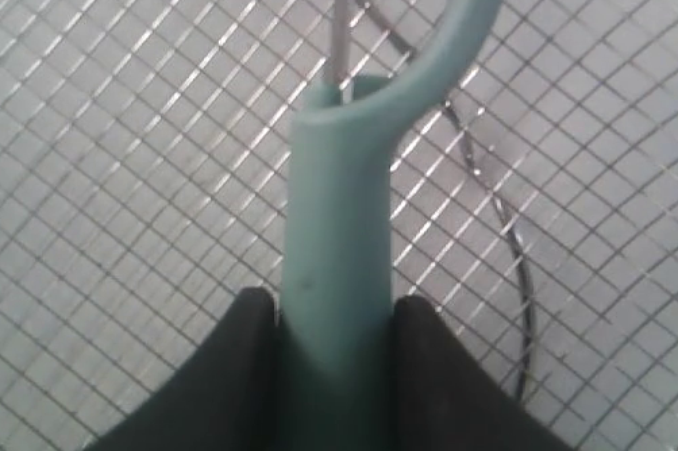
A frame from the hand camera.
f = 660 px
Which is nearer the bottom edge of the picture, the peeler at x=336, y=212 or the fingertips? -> the fingertips
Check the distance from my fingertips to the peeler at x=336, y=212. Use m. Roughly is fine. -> 0.03
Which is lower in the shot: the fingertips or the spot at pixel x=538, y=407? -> the spot at pixel x=538, y=407
